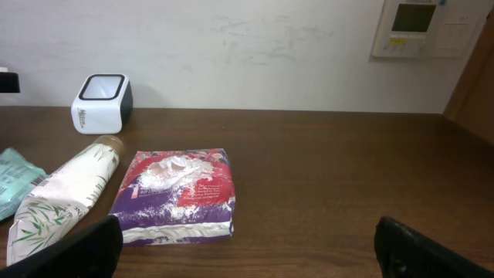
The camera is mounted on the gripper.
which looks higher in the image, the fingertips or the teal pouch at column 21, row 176 The teal pouch at column 21, row 176.
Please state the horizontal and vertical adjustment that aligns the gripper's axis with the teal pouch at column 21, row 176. Left 28.5 centimetres, then down 10.4 centimetres.
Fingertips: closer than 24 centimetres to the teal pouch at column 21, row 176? No.
